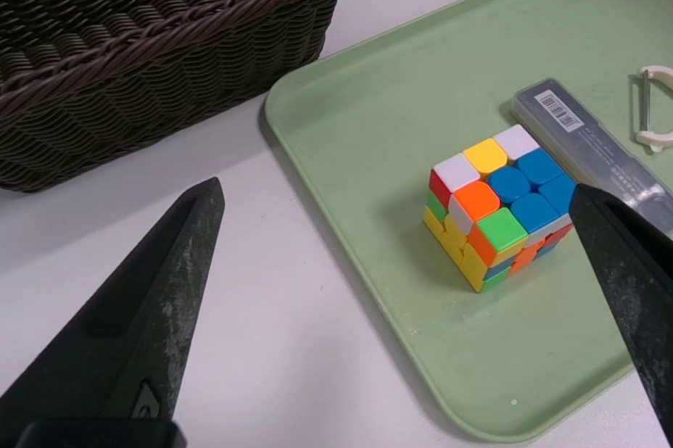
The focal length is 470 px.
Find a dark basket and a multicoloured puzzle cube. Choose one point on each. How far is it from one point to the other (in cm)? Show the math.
Dark basket: pixel (58, 68), depth: about 21.9 cm
Multicoloured puzzle cube: pixel (496, 209), depth: about 21.9 cm
Offset in the image plane: about 21.7 cm
Depth offset = 21.9 - 21.9 = 0.0 cm
Distance = sqrt(offset in the image plane^2 + depth offset^2) = sqrt(21.7^2 + 0.0^2) = 21.7 cm
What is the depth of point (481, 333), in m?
0.25
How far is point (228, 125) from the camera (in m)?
0.33
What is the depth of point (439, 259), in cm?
26.8
